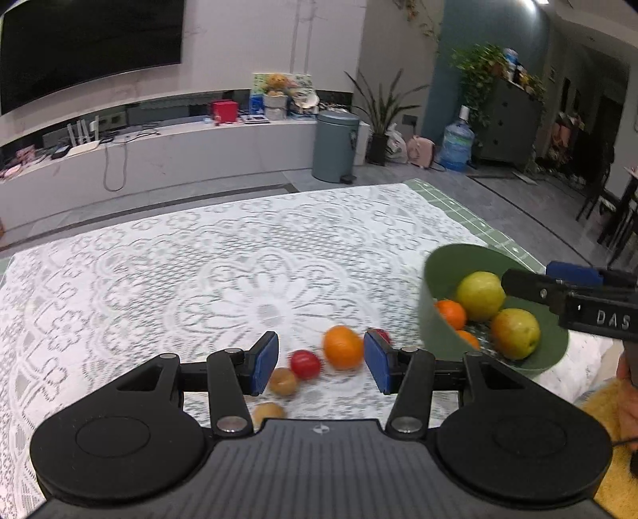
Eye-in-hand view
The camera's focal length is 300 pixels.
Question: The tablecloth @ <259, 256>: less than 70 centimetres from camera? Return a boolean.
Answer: true

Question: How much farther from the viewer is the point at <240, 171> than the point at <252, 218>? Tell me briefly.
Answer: I'd say 115 centimetres.

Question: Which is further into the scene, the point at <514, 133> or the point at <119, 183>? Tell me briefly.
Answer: The point at <514, 133>, by depth.

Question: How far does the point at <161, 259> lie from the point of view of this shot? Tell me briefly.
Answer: Somewhere near 39 centimetres.

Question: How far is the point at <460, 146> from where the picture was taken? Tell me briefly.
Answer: The camera is 217 centimetres from the point at <460, 146>.

